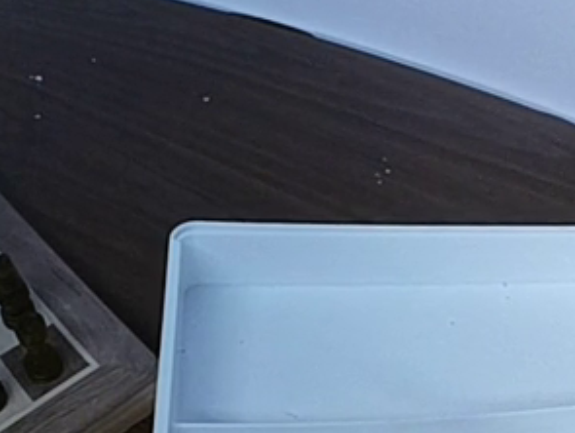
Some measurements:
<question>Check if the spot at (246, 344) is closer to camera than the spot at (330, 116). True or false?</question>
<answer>True.</answer>
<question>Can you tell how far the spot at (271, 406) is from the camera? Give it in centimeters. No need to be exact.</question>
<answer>29 centimeters.</answer>
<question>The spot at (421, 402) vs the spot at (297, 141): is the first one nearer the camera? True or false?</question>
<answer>True.</answer>
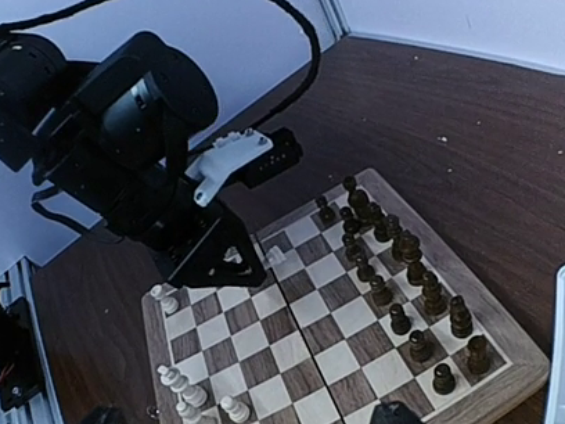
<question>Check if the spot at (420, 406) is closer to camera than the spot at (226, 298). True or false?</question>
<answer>True.</answer>
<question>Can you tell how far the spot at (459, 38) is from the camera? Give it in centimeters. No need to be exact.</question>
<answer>65 centimeters.</answer>
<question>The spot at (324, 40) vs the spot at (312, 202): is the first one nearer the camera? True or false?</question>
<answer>False.</answer>
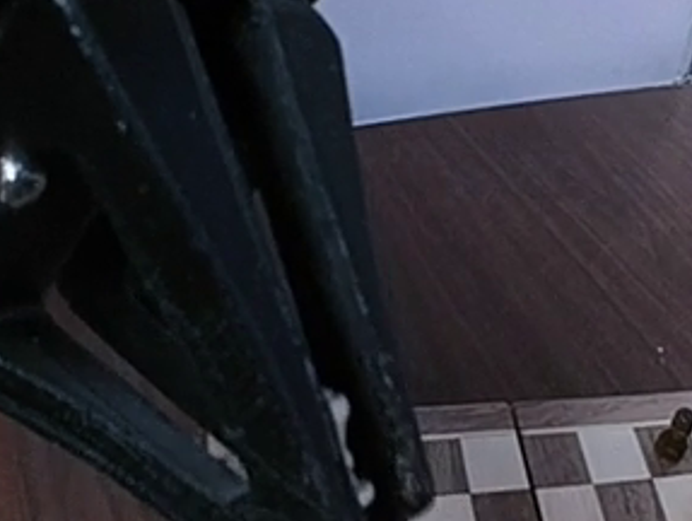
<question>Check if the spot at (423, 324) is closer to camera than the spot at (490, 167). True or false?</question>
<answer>True.</answer>
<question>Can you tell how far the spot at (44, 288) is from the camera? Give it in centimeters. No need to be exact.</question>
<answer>11 centimeters.</answer>
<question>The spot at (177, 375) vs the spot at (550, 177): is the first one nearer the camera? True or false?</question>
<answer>True.</answer>
